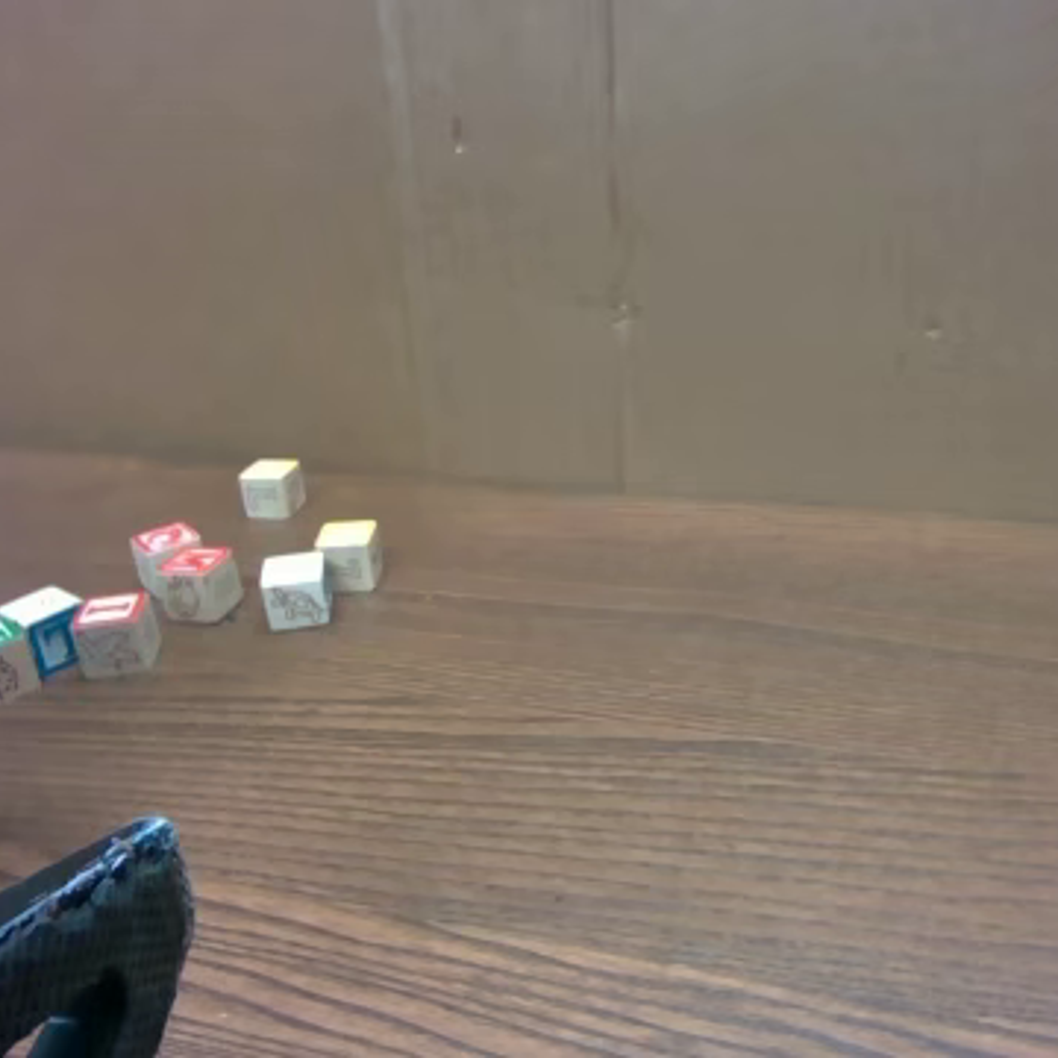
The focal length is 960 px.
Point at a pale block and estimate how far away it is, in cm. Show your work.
Position in the image: (116, 627)
Endpoints: (109, 598), (124, 673)
Size in pixels = √((124 − 109)² + (673 − 598)²) = 76 px
Actual size ≈ 3.7 cm
Depth = focal length × actual size / size in pixels = 960 × 3.7 / 76 = 46.7 cm
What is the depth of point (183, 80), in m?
0.62
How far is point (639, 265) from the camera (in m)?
0.59
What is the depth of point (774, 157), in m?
0.54
